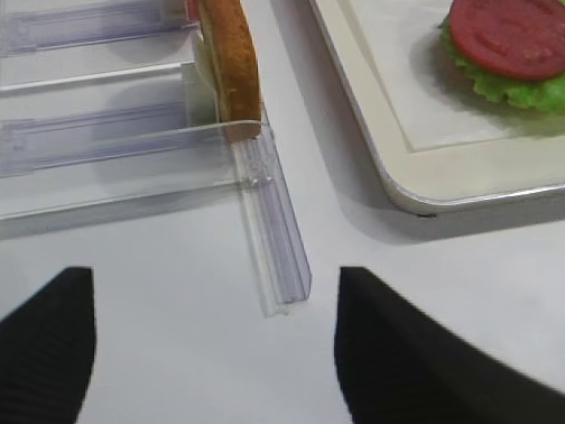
Please estimate how far the tray at [445, 178] lies ahead of the gripper tips along its pointing axis. Measure in meters. No need to be exact.
=> 0.20 m along the approach axis.
What lateral and vertical jog brings the TCP onto the line toward the tomato slice at [512, 29] in meters? No need to be exact.
=> Shift it 0.19 m to the right and 0.03 m up.
Before grasping the tray at [445, 178], does the gripper need to go left?
=> no
How far are you from the lettuce leaf? Measure from the fingertips. Measure in meters. No need to be exact.
=> Looks like 0.30 m.
